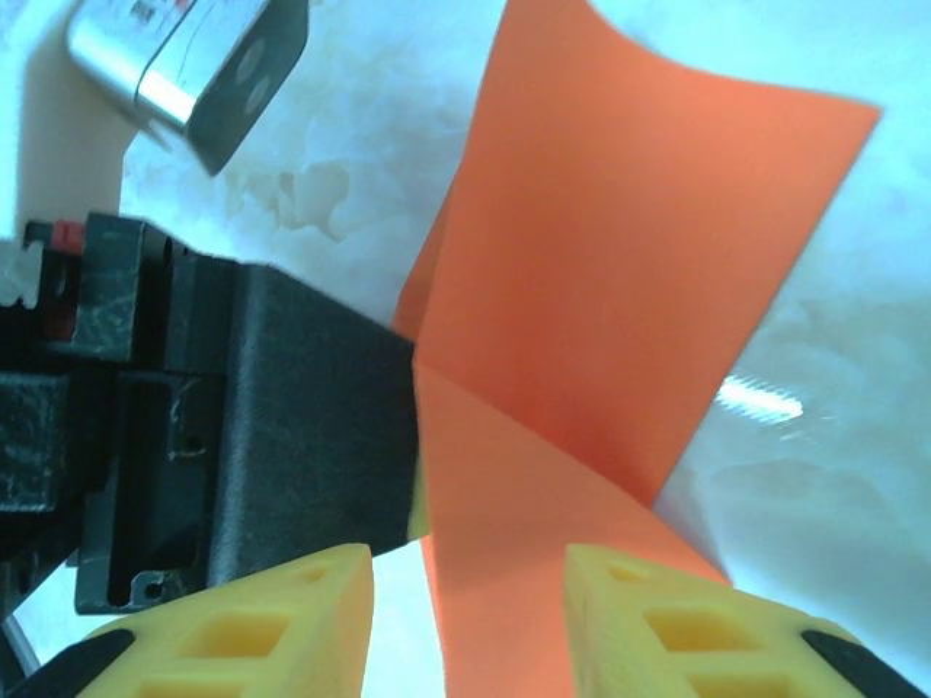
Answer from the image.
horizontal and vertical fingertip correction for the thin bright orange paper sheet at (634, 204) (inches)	1.6 right / 1.8 up
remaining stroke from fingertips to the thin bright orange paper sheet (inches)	2.9
